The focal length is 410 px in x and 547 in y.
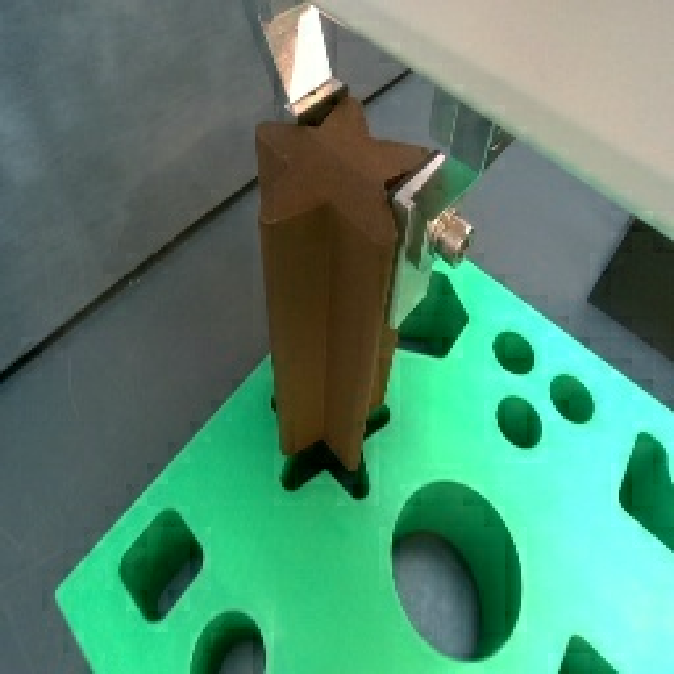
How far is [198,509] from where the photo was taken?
0.560ft

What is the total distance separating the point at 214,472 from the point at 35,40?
0.23 meters

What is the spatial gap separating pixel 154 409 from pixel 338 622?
0.495ft

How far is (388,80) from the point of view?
0.44 meters

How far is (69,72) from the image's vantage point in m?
0.26

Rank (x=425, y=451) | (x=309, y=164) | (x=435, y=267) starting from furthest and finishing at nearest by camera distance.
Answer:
1. (x=435, y=267)
2. (x=425, y=451)
3. (x=309, y=164)

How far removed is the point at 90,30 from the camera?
10.51 inches

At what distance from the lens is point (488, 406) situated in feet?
0.65

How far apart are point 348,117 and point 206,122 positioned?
0.21m

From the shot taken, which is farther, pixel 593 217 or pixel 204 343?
pixel 593 217

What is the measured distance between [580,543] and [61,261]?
31.1 centimetres

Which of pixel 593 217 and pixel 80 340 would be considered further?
pixel 593 217

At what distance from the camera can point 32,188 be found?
0.25m

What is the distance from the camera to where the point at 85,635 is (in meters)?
0.15

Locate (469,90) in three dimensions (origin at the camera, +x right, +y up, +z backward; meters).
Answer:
(0.026, 0.035, -0.077)

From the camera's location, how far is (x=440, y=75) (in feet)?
0.26

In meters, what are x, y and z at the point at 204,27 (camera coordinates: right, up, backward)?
(-0.095, 0.178, -0.311)

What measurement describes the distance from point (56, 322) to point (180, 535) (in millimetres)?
155

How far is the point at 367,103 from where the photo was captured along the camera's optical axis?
420mm

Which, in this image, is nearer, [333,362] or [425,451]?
[333,362]

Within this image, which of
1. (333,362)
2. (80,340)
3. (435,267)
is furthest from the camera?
(80,340)

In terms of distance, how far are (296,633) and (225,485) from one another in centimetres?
5.3

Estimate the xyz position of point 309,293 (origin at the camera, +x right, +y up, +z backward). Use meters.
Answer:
(-0.006, 0.011, -0.134)
